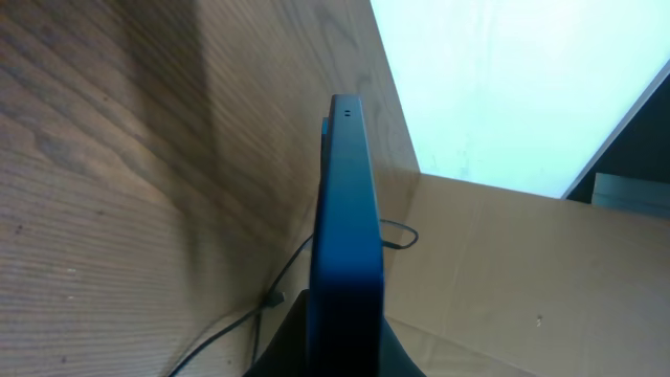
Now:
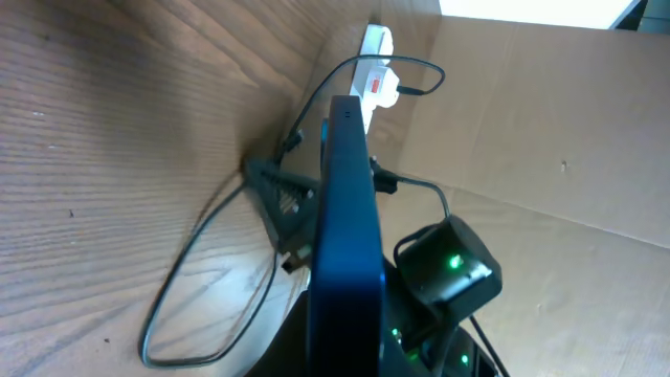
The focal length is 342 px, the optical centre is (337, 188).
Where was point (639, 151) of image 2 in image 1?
[609, 313]
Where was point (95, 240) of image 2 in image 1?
out of view
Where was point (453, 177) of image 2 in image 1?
[435, 324]
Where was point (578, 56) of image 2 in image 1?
[541, 219]
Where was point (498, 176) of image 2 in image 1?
[479, 327]
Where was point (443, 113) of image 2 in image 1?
[424, 259]
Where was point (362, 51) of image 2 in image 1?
hidden
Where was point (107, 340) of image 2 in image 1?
out of view
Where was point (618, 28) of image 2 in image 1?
[571, 199]
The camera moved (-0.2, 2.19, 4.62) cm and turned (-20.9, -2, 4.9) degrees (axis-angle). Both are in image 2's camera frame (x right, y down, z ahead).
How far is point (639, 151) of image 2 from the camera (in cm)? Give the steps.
Same point in image 1: (609, 313)
Lens distortion: small
With the camera's turn undone = (609, 313) rotated by (20.9, 2, -4.9) degrees = (619, 162)
Parallax in x = 619 − 639 = -20 px
Pixels from centre = 619 − 337 = 282 px
Depth = (focal length × move right − pixels from centre × move ahead) / parallax = (342 × (-0.2) − 282 × 4.62) / (-20) = (-68.4 − 1302.84) / (-20) = -1371.24 / (-20) = 68.6 cm
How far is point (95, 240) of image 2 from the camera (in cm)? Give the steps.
Same point in image 1: out of view, so can't triangulate
Depth ≈ 20.7 cm
